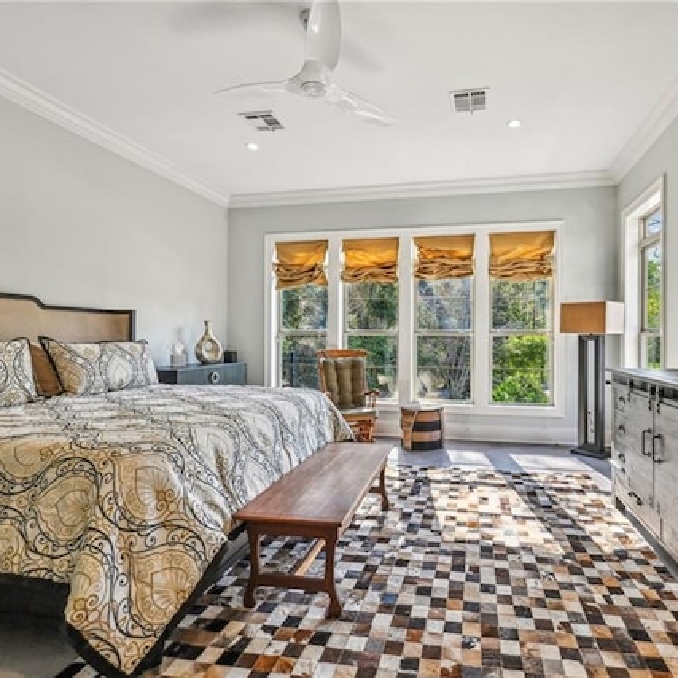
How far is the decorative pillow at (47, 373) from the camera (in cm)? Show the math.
Opposite edges: (34, 342), (52, 396)
Physical span ≈ 36.8 cm
Span in the image = √((52 - 34)² + (396 - 342)²) = 57 px
Focal length ≈ 460 px
Depth = focal length × physical span / span in the image = 460 × 36.8 / 57 = 297.0 cm
